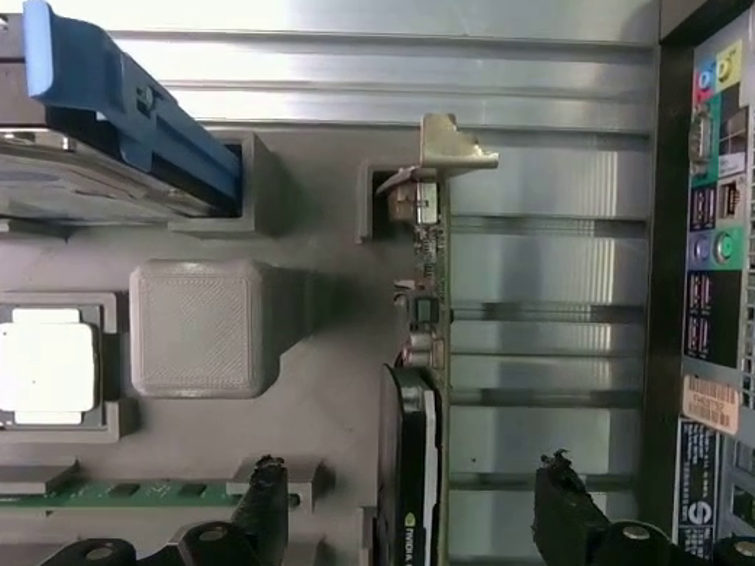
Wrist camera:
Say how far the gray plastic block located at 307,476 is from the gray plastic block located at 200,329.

around 14.4 centimetres

